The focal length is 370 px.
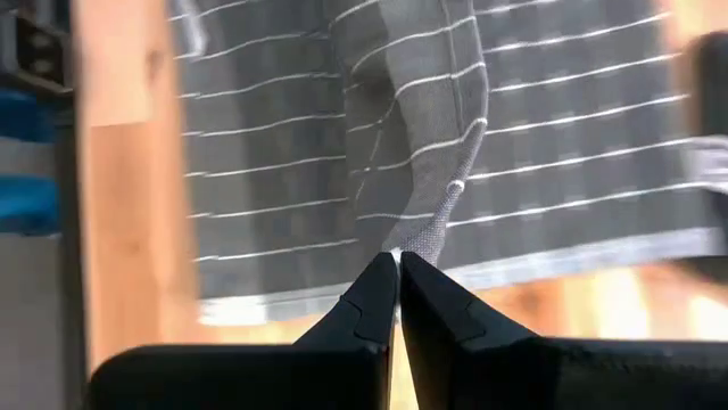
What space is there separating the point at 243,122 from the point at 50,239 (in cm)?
16.8

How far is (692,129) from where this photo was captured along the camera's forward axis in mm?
272

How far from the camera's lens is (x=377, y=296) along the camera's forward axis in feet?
0.242

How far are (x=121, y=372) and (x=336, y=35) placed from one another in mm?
280

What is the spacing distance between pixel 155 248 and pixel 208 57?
0.150 meters

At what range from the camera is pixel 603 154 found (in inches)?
10.70

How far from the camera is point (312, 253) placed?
0.268 metres

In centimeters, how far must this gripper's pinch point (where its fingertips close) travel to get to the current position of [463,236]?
16.9

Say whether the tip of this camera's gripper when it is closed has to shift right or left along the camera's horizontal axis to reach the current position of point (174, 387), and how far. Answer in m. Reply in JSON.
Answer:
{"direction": "left", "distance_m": 0.028}

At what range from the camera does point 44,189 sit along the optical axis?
0.273 meters

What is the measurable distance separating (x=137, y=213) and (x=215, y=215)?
5.9 cm

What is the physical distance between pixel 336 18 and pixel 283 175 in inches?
4.89

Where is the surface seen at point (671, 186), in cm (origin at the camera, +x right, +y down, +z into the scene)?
(22.7, -1.4, 26.8)

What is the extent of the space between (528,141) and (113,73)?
31.9cm

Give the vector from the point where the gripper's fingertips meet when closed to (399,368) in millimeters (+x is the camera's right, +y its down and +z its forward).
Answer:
(15, 98, 154)

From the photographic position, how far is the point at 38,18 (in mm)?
256

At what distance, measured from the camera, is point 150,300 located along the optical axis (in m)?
0.268

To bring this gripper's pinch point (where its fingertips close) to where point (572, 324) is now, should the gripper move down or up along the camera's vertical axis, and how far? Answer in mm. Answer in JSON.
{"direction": "down", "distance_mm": 67}

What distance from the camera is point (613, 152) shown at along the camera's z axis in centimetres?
27.2

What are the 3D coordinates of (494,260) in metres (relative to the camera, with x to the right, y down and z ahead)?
(0.094, 0.039, 0.266)

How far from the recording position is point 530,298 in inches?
10.45

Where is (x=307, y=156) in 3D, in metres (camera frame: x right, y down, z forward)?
(-0.041, -0.036, 0.272)
